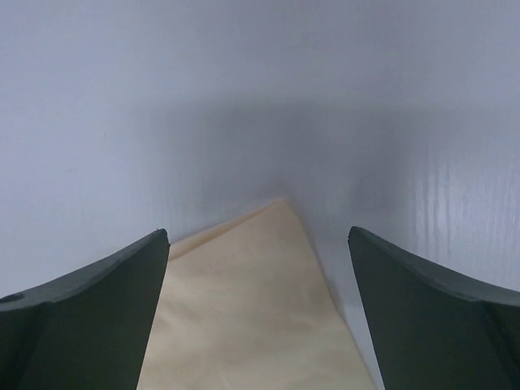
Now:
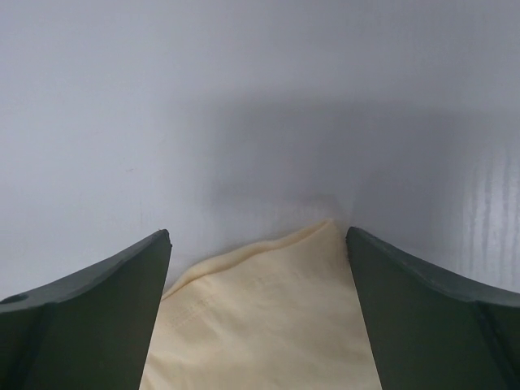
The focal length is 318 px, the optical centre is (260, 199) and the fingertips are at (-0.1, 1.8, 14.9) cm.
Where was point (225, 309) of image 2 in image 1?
[179, 297]
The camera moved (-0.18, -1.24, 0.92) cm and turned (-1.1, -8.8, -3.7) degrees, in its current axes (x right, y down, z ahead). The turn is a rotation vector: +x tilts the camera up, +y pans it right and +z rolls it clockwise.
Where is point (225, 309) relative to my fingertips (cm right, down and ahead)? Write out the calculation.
Match in image 1: (179, 297)
Lens distortion: small
With the camera's turn undone = (179, 297) rotated by (1.1, 8.8, 3.7) degrees = (224, 284)
Parallax in y = 284 - 309 = -25 px
Pixels from centre = 284 - 199 = 85 px
Depth = (focal length * move down - pixels from centre * move ahead) / parallax = (318 * (-1.24) - 85 * 0.92) / (-25) = (-394.32 - 78.2) / (-25) = -472.52 / (-25) = 18.9 cm
Right of the camera = (x - centre x) * depth / focal length = (225 - 260) * 18.9 / 318 = -2.1 cm
Down from the camera = (y - centre y) * depth / focal length = (309 - 199) * 18.9 / 318 = 6.5 cm
Offset = (right, down, depth) - fingertips = (-2.1, 6.5, 18.9) - (-0.1, 1.8, 14.9) = (-2.0, 4.7, 4.0) cm
Between the fingers? no
